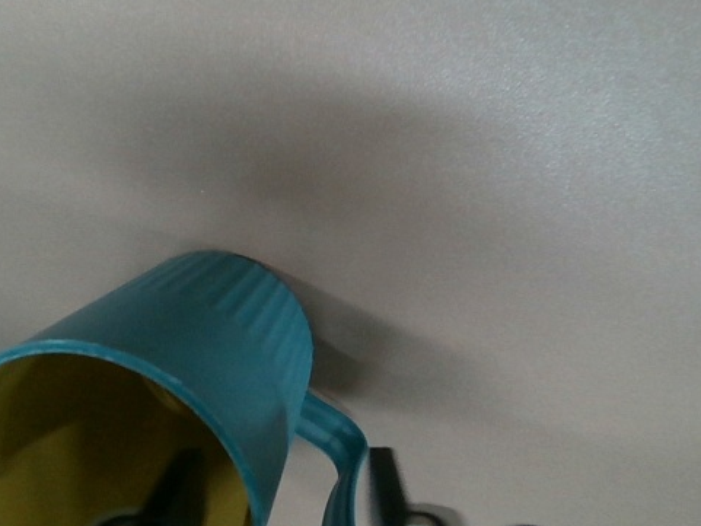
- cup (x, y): (185, 340)
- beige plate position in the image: Not visible.
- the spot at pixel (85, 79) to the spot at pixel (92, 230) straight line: 5.7 cm.
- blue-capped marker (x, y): Blue-capped marker not found.
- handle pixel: (340, 494)
